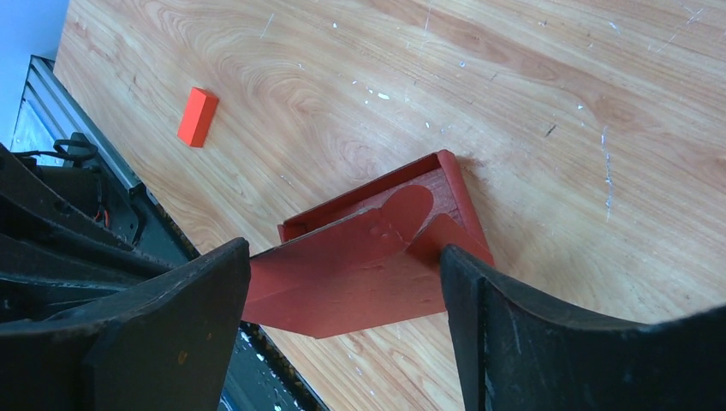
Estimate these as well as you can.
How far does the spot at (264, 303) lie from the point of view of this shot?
Roughly 0.173 meters.
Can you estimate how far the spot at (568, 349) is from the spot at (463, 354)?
Estimated: 0.062 meters.
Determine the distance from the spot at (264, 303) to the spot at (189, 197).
approx 0.230 meters
